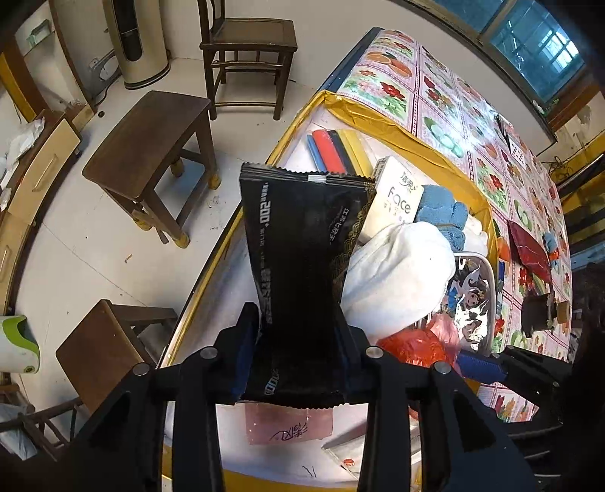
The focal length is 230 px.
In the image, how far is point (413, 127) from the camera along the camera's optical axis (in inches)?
9.62

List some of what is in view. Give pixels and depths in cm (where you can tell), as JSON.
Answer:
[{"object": "white rolled cloth", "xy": [393, 280], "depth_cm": 13.0}, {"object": "white tissue pack", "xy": [397, 197], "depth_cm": 15.4}, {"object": "flower-and-fruit patterned desk", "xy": [473, 110]}, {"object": "yellow-rimmed open box", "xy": [403, 140], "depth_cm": 18.8}, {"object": "dark red pouch", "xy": [529, 250]}, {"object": "pink printed sheet", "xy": [289, 428], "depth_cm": 11.1}]

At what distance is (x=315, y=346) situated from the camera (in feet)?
0.345

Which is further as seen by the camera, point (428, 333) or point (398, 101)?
point (398, 101)

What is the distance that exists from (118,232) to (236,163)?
0.660 metres

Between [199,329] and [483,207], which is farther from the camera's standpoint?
[483,207]

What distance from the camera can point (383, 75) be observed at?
0.864 ft

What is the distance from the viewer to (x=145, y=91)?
3.700ft

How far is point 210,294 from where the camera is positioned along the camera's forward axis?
0.414 feet

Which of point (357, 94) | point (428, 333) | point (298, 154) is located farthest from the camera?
point (357, 94)

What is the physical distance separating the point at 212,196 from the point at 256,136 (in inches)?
16.20

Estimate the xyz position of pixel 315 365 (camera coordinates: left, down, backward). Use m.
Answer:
(-0.012, 0.056, -0.102)

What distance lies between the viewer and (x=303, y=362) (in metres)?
0.103

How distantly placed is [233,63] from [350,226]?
1108mm

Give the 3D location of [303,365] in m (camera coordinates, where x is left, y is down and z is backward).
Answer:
(-0.006, 0.056, -0.102)

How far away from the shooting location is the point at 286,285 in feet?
0.321

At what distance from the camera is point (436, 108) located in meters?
0.284

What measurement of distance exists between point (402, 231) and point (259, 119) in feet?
4.118
